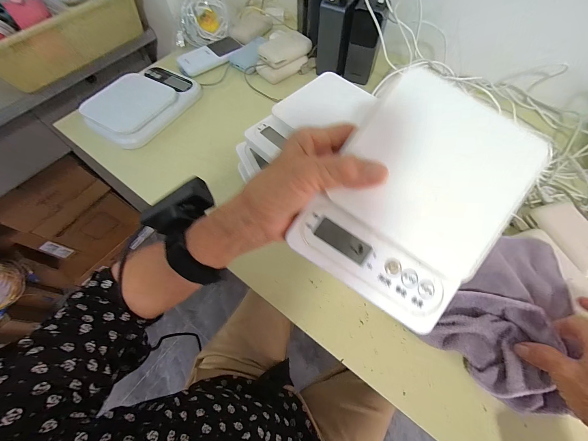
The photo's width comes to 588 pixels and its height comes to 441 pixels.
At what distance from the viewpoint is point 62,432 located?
17.3 cm

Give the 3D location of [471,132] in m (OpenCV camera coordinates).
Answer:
(0.131, -0.065, 0.188)

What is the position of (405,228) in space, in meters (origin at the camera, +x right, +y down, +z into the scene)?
(0.082, 0.006, 0.187)

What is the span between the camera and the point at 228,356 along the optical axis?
1.671 feet

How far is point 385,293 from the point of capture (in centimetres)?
20.0

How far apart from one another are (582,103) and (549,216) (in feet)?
0.914

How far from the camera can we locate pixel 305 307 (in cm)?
33.0

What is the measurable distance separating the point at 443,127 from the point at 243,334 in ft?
1.704

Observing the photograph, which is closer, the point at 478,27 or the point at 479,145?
the point at 479,145

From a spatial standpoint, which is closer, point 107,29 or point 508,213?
point 508,213

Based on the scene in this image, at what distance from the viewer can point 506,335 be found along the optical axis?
0.936ft

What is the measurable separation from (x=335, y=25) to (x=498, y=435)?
615mm

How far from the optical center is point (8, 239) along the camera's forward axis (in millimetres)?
971

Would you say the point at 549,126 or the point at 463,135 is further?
the point at 549,126

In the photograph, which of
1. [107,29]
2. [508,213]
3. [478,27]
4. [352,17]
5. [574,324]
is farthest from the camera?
[107,29]

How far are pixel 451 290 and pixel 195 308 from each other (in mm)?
993

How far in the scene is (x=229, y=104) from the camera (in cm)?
51.6

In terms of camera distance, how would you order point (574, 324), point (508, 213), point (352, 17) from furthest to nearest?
point (352, 17) > point (574, 324) > point (508, 213)

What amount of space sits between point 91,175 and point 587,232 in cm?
120.5

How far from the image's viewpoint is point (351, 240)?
203 mm

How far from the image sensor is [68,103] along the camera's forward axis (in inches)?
24.30

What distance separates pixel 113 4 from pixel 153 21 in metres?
0.096

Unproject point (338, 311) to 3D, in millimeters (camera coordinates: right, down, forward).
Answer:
(57, 116, 324)
